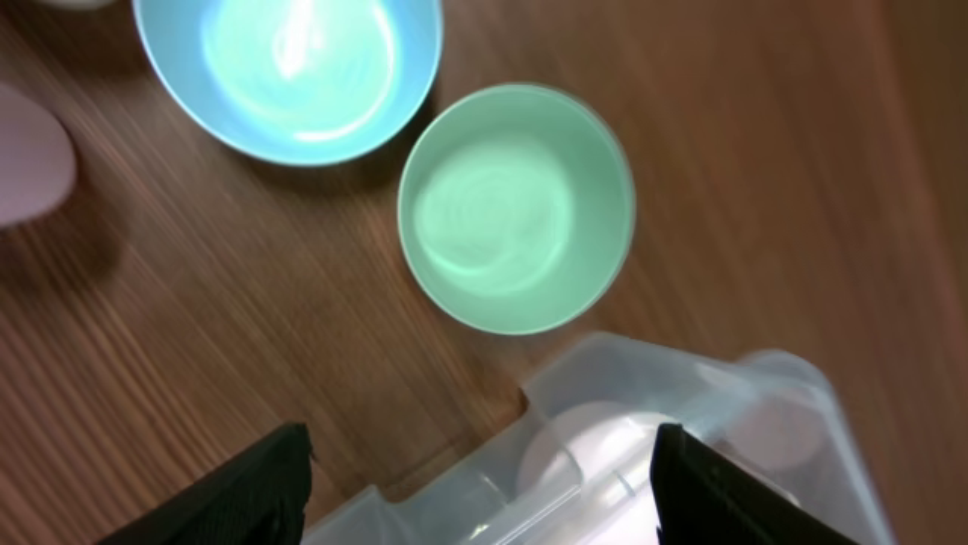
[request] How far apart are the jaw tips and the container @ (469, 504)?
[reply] 22.3 centimetres
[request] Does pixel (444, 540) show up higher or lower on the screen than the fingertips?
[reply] lower
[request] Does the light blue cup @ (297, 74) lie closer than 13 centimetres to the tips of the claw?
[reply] no
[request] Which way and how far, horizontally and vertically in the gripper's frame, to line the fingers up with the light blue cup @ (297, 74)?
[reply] left 9.4 centimetres and up 5.4 centimetres
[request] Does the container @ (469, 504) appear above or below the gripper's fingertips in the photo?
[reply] below
